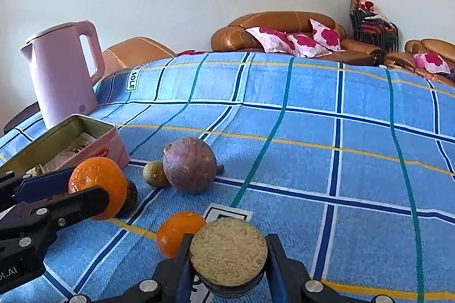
is the purple-brown round fruit over 3 in wide
Write 1 for yes and 0 for no.
0
How far do you reckon the pink kettle located at [53, 53] is from the small orange located at [187, 222]?
Roughly 17.7 in in a straight line.
Which is closer to where the photo was taken from, the purple-brown round fruit or the small orange located at [187, 222]?
The small orange, by the look of it.
